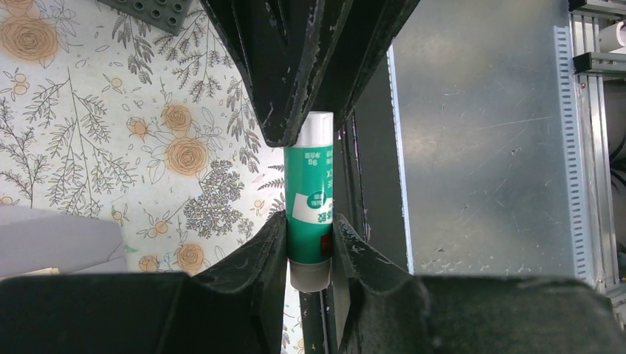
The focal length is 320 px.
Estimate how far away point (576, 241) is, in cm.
55.0
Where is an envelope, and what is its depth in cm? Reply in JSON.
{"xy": [49, 239], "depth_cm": 29.1}
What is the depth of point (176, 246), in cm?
32.9
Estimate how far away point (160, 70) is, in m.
0.328
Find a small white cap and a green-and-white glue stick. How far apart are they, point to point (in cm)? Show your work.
Small white cap: pixel (309, 274), depth: about 13.0 cm
Green-and-white glue stick: pixel (309, 154), depth: about 11.6 cm
Offset across the image: about 4.8 cm
Depth offset = 13.0 - 11.6 = 1.4 cm
Distance = sqrt(offset across the image^2 + depth offset^2) = sqrt(4.8^2 + 1.4^2) = 5.0 cm
